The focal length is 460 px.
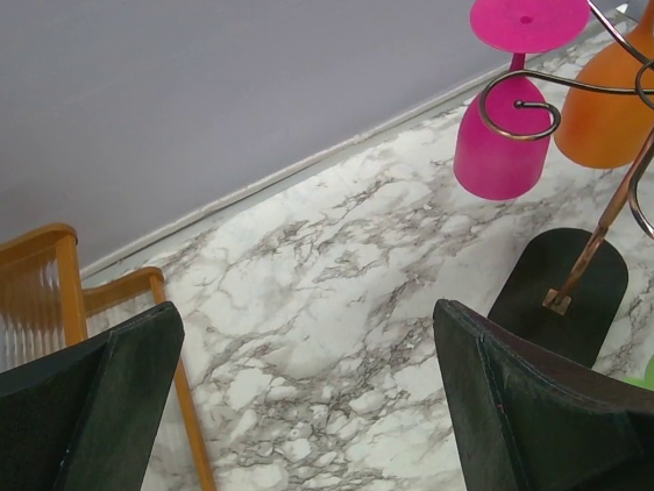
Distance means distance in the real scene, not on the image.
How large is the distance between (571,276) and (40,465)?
1.643ft

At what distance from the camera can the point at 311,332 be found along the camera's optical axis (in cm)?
57.2

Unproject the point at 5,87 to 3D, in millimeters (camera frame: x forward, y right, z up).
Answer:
(462, -327, 160)

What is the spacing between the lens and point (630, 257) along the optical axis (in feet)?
1.838

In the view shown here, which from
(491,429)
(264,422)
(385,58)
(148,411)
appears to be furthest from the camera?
(385,58)

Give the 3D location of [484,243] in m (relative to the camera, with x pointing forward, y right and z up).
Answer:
(0.601, 0.208, 0.002)

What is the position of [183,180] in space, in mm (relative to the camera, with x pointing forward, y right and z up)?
(655, -206, 92)

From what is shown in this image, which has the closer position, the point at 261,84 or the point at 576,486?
the point at 576,486

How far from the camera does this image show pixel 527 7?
1.015 ft

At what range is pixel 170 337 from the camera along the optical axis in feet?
0.451

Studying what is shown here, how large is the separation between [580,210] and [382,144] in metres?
0.298

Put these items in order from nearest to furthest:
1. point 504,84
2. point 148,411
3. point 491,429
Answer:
point 491,429
point 148,411
point 504,84

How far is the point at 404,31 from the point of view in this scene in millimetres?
640

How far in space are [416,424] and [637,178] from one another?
1.067 feet

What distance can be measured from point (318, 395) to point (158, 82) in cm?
40.9

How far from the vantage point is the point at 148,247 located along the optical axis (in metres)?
0.692

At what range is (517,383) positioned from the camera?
3.39 inches

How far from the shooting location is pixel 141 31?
48.4 centimetres

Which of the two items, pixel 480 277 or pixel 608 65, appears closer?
pixel 608 65

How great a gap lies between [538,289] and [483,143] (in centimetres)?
24.4

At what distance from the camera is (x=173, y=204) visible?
679 millimetres

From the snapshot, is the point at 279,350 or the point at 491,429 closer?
the point at 491,429

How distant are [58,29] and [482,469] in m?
0.526
